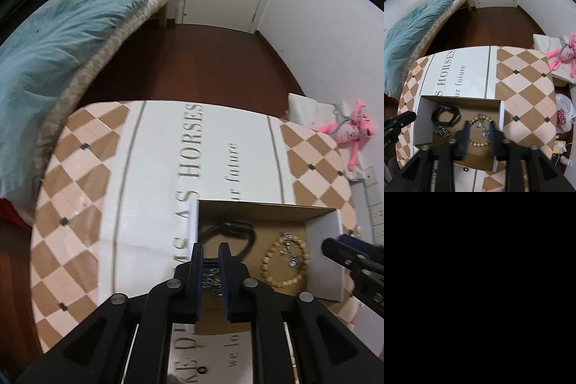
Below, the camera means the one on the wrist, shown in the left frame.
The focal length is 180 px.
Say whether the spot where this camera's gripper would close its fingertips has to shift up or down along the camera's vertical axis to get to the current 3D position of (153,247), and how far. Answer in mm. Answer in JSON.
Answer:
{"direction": "down", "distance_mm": 24}

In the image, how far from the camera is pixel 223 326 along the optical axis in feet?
0.425

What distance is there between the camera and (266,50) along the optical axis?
4.268 feet

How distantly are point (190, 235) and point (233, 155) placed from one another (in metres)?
0.156

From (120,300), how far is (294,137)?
34.7 cm

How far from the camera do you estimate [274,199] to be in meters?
0.239

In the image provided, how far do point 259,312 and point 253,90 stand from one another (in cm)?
122.4

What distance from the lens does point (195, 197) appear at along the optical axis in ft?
0.757

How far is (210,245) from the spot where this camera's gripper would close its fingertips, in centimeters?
8.5

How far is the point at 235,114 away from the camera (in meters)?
0.289

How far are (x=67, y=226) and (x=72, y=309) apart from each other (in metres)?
0.113

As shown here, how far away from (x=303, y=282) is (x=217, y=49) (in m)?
1.652

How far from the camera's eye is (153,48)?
1.100 metres

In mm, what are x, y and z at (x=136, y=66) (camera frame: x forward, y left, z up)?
(992, 400, 871)

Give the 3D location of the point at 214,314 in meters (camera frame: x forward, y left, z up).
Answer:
(0.166, -0.022, -0.135)

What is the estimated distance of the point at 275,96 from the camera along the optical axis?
0.996 meters

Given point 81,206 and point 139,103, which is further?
point 139,103

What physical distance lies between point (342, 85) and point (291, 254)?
0.988 meters

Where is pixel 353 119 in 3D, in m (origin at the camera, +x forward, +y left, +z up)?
(0.502, -0.684, 0.332)

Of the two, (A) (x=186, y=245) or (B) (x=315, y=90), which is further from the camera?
(B) (x=315, y=90)

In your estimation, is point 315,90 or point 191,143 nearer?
point 191,143

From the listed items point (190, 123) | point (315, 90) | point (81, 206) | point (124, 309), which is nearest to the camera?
point (124, 309)

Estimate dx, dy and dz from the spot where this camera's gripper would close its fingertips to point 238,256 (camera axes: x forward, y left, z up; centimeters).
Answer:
(7.1, -4.3, -3.5)

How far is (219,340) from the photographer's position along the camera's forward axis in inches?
6.58

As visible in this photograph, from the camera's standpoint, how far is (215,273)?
191mm

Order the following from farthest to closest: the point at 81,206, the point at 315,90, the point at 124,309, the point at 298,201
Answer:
the point at 315,90
the point at 298,201
the point at 81,206
the point at 124,309

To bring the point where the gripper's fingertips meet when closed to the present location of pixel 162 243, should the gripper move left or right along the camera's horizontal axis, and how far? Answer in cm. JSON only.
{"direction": "left", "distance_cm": 4.6}
